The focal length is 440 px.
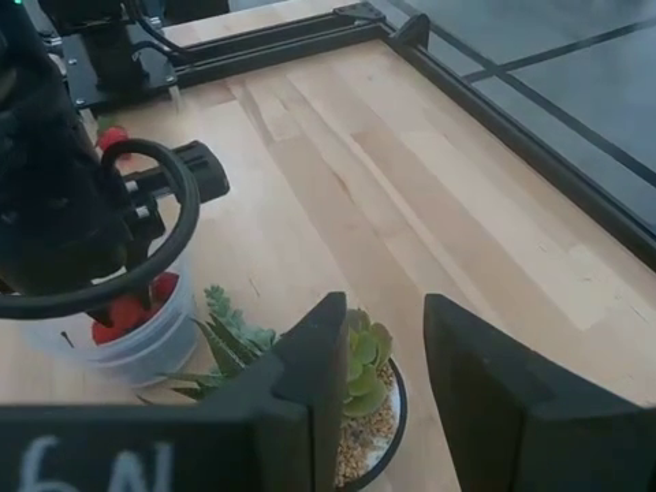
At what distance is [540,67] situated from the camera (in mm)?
2410

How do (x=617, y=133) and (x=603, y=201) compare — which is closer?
(x=603, y=201)

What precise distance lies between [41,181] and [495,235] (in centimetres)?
35.1

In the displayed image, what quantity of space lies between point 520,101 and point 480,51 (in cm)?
53.7

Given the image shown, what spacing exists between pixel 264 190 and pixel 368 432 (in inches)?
11.15

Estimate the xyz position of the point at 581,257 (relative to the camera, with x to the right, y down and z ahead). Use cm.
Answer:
(22.9, 1.0, 38.5)

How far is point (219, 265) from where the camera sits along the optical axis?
39.8cm

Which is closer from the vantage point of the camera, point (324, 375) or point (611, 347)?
point (324, 375)

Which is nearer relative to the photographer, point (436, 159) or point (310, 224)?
point (310, 224)

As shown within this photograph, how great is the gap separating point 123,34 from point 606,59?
278.9cm

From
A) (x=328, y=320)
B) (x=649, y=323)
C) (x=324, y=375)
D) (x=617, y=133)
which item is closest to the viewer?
(x=324, y=375)

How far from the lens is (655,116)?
82.08 inches

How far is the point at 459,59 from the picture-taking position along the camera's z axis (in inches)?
98.32

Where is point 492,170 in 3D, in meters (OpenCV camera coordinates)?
(0.177, -0.081, 0.465)

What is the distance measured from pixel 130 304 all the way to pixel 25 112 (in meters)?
0.143

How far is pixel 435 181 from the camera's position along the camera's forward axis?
0.458m

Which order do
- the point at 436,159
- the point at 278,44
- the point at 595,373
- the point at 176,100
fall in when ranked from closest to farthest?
1. the point at 595,373
2. the point at 436,159
3. the point at 176,100
4. the point at 278,44

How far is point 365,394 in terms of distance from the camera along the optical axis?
0.241 m

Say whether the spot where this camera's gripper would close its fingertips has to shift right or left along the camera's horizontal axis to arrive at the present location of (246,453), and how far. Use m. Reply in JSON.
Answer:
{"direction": "left", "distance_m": 0.022}

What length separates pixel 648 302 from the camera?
0.352 metres

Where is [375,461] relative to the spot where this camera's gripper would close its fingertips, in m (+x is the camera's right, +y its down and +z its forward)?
(0.010, 0.098, 0.129)

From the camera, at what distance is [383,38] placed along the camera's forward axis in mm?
654

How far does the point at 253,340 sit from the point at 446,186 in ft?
0.915

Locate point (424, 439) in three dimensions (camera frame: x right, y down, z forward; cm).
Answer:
(6.5, 13.0, 29.4)

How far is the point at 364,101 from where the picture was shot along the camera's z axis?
1.829 feet

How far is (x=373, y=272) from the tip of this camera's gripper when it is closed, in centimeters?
27.8

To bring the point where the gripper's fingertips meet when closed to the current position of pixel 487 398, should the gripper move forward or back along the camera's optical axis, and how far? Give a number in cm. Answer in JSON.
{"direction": "back", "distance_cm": 3.9}
